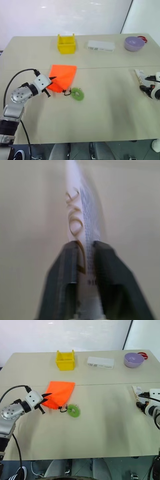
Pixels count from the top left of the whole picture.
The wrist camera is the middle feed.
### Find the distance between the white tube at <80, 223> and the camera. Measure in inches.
3.7 inches

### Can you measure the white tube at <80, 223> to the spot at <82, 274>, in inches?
1.4 inches

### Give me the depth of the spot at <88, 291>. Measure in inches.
3.0 inches

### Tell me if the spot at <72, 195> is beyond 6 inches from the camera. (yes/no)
No

